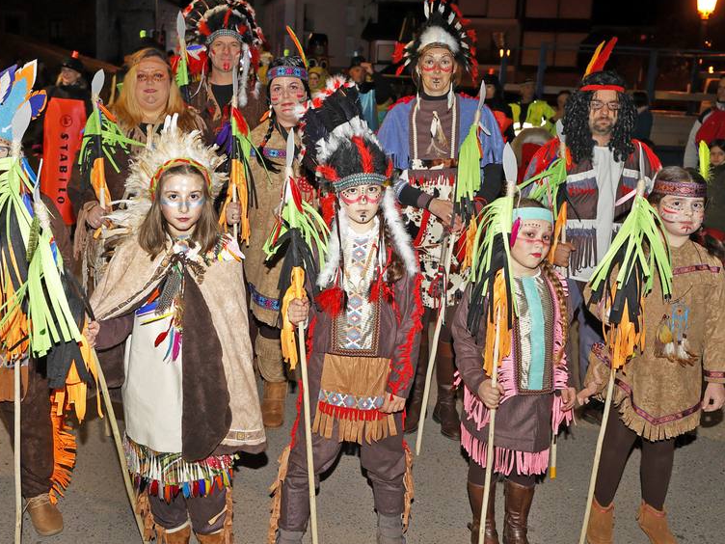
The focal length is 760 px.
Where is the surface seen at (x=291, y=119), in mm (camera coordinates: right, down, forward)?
(-443, -950, 4655)

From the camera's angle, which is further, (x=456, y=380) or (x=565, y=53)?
(x=565, y=53)

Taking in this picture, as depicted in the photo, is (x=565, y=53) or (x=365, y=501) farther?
(x=565, y=53)

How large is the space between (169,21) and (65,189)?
4140cm

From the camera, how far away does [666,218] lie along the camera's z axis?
372 cm

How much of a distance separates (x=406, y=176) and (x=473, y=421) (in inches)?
63.3

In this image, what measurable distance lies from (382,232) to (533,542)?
66.7 inches

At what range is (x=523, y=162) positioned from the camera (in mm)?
6799

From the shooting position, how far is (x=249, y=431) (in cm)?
319

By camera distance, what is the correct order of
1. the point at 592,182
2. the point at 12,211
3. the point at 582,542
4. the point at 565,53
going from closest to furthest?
1. the point at 12,211
2. the point at 582,542
3. the point at 592,182
4. the point at 565,53

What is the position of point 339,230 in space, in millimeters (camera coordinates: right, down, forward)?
(-106, -191, 3419)

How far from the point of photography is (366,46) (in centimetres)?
4465

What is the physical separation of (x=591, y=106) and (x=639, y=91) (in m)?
11.4

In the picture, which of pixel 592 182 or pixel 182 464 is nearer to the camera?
pixel 182 464

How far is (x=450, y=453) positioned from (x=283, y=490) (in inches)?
57.5

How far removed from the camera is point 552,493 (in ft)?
14.1

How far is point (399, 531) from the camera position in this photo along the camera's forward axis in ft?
11.6

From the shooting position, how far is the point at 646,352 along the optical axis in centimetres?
372

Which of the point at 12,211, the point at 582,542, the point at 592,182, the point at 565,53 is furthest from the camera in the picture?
the point at 565,53

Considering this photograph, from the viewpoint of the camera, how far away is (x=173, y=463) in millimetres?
3108

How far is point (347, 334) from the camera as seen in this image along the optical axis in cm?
340

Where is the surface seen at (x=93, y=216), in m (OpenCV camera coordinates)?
(-1.45, -0.30, 3.97)

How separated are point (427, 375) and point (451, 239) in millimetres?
821
